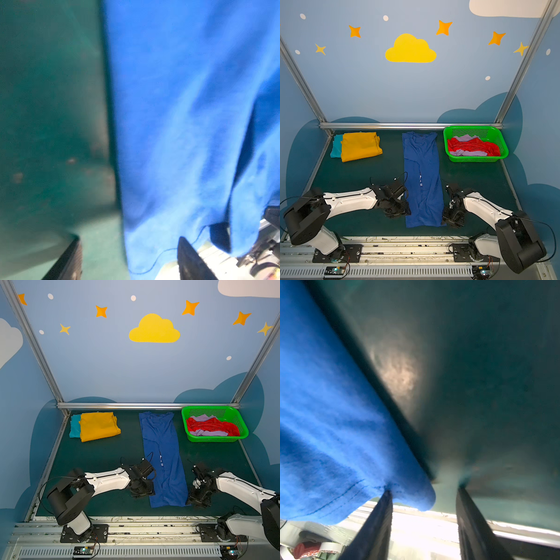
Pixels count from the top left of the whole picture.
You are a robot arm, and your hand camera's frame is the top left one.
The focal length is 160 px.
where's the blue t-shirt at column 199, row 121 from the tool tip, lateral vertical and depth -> The TCP reaches the blue t-shirt at column 199, row 121 after a tool-frame translation of 1.4 inches right, 2.4 inches up and 0.4 inches forward.
